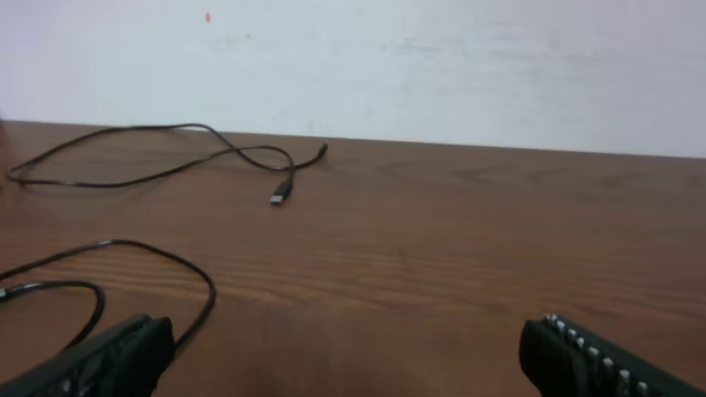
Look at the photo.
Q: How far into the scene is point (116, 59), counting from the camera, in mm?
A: Close to 555 millimetres.
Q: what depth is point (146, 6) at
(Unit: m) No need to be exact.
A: It's 0.52 metres away.
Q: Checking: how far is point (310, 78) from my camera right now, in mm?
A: Roughly 568 millimetres from the viewpoint.
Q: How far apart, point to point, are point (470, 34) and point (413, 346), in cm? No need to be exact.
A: ~43 centimetres
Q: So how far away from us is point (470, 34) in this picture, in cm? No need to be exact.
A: Looks like 54 centimetres.
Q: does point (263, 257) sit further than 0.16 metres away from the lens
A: Yes
